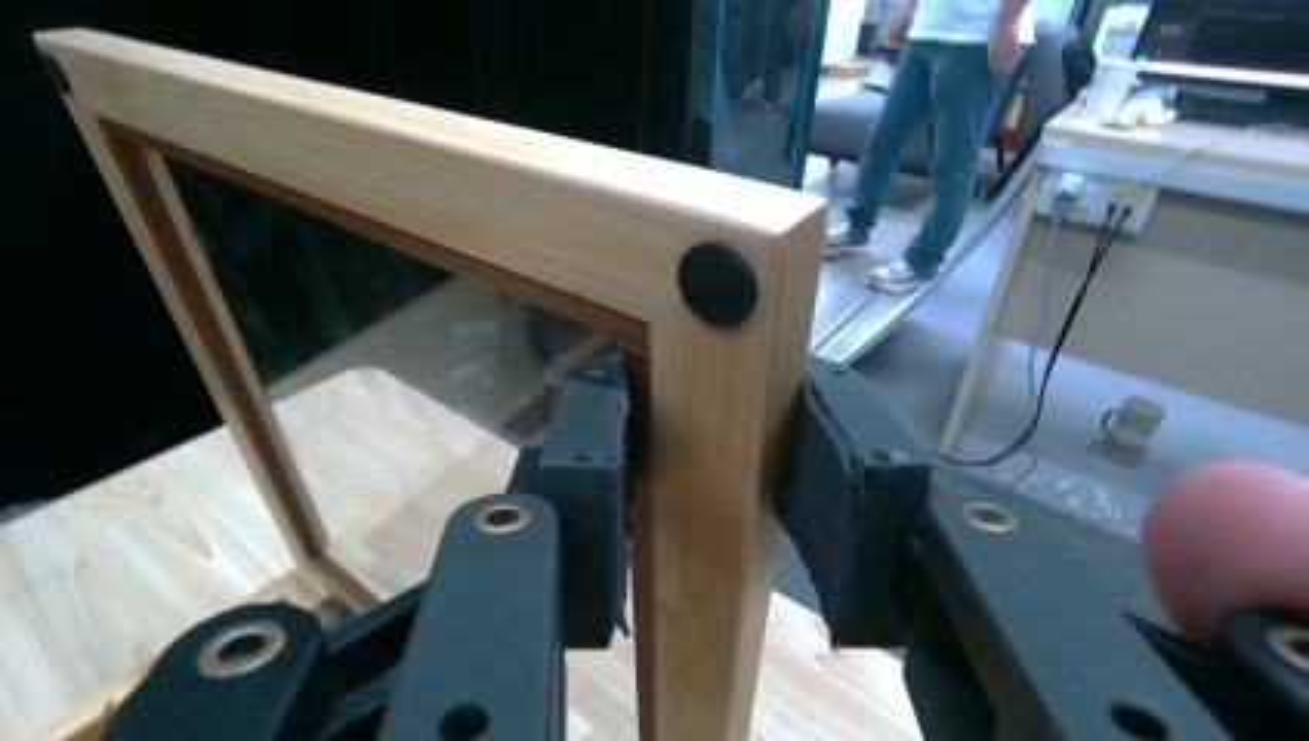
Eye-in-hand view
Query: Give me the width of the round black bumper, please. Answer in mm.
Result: 10 mm or so.
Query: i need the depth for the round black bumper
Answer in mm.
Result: Its depth is about 78 mm.
